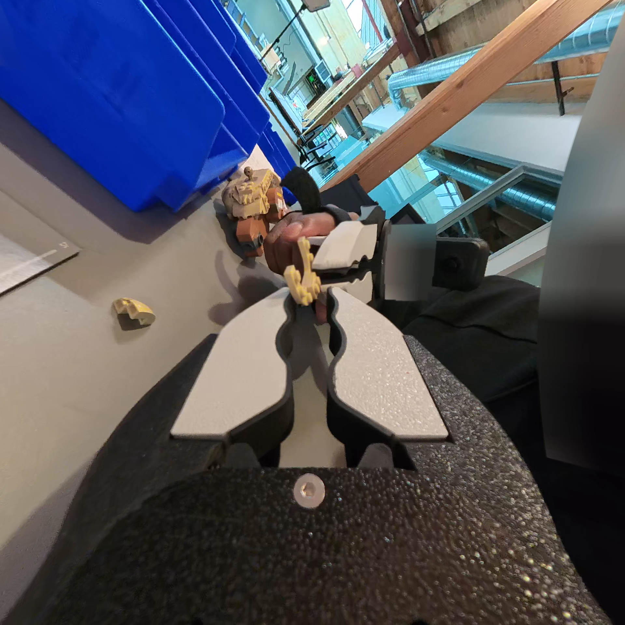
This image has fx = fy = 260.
How far is the grey desk located at [84, 355] away from the spot at [436, 529]? Give it in millimeters. Roughly is fine. 148 mm
Work out how much farther the spot at [441, 162] lies from the camera than the spot at [63, 9] does. Give it in millimeters. Roughly is fine. 4445 mm
what depth is the grey desk located at [84, 355] at
Give it in millimeters. Roughly is fine. 121 mm
hey which is further back, the spot at [245, 365] or the spot at [87, 415] The spot at [87, 415]
farther from camera: the spot at [436, 529] than the spot at [23, 176]? Return a boolean. False
How far off is the spot at [215, 239] from whoever took this picture? Give it in millimeters. Roughly is fine. 266 mm
What distance is there between the spot at [245, 365] and the spot at [215, 239]? Give it in millimeters. Roughly is fine. 221 mm
